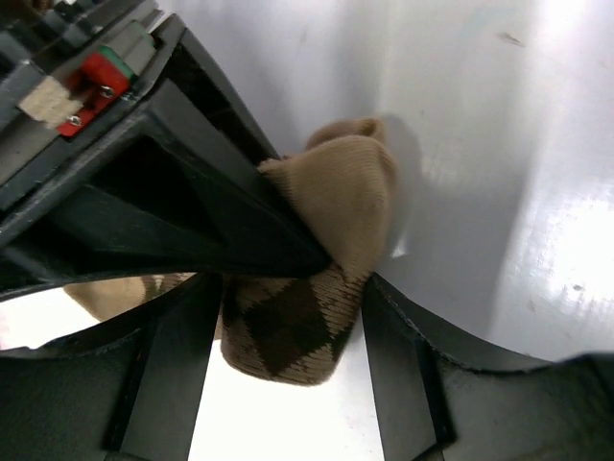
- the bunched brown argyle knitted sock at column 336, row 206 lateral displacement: 1.6 cm to the right
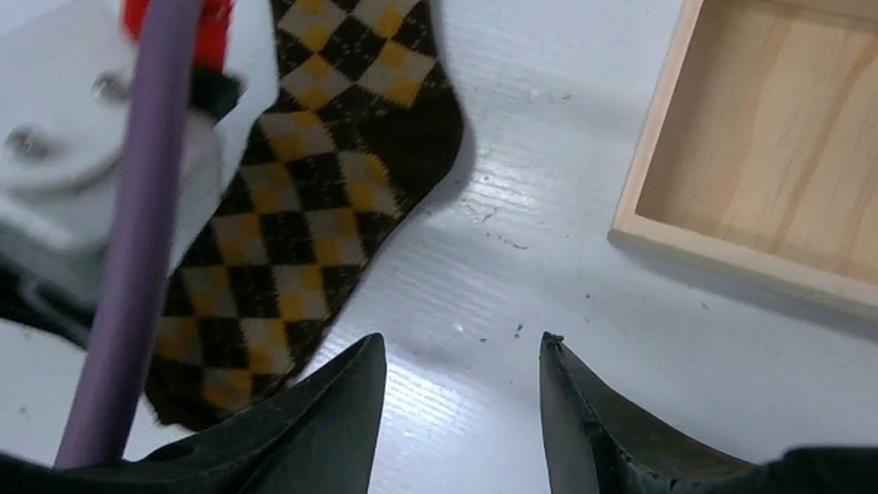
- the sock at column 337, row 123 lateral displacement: 6.1 cm to the left
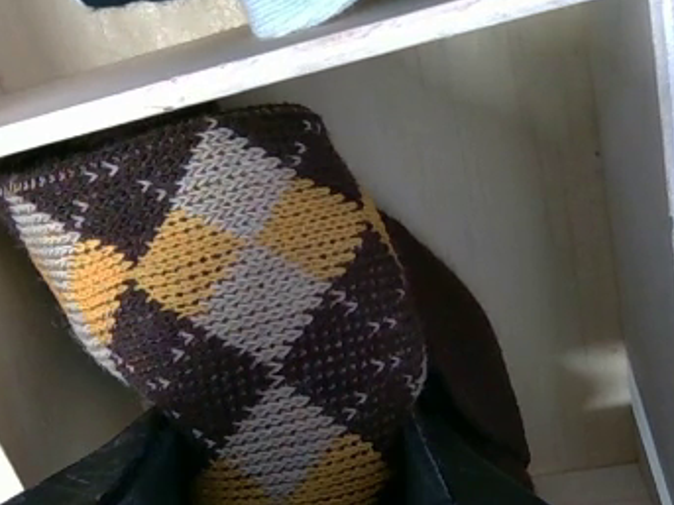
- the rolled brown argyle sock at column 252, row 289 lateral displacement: 0.5 cm to the left
